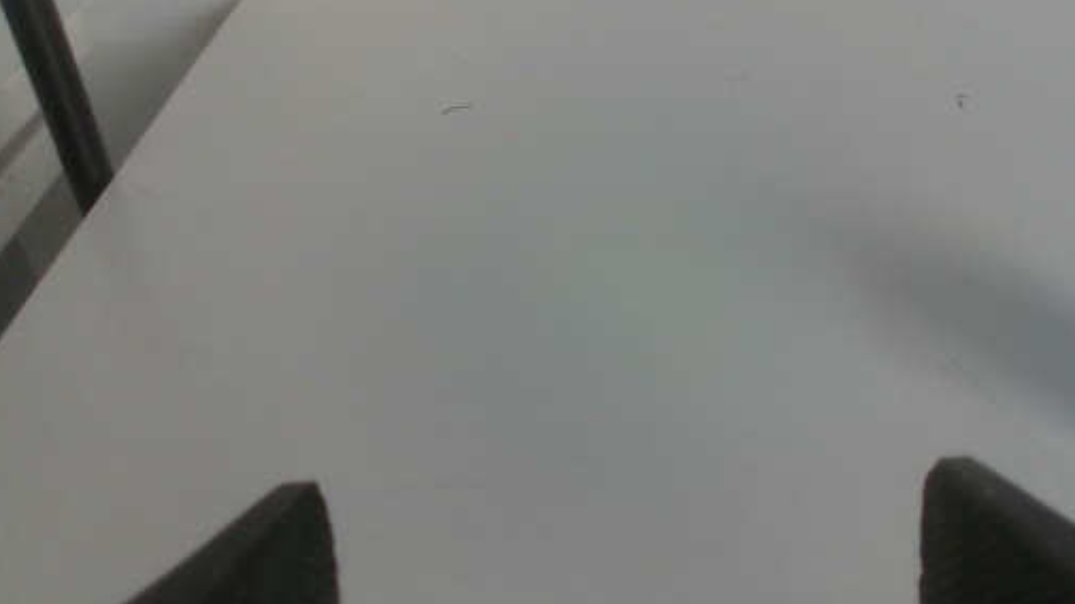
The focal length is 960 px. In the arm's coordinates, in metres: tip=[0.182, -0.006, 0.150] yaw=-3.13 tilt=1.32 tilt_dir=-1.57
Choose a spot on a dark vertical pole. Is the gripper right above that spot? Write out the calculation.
Dark vertical pole: at (41, 49)
Going straight down, the gripper lands: below the image
Gap right in the image ≈ -0.228 m
Gap up in the image ≈ 0.302 m
Image right, in the arm's axes = (cos(yaw), sin(yaw)) = (cos(-3.13), sin(-3.13)) = (-1.000, -0.012)
Image up, in the arm's axes = (-sin(yaw), cos(yaw)) = (0.012, -1.000)
Move = gap right × image right + gap up × image up = -0.228 × (-1.000, -0.012) + 0.302 × (0.012, -1.000) = (0.232, -0.299) m
Goal = tip + move = (0.182, -0.006) + (0.232, -0.299) = (0.414, -0.305) m
Length of the move = √(0.232² + (-0.299)²) = 0.378 m
Lined up (within 0.02 m)? 0.378 ≥ 0.02, so no
